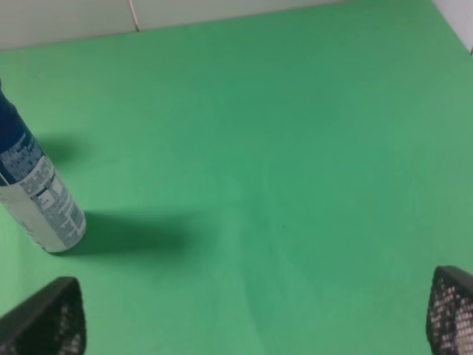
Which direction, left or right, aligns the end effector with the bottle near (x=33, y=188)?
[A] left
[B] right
A
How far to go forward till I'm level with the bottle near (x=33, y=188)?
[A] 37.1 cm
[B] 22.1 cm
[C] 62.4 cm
B
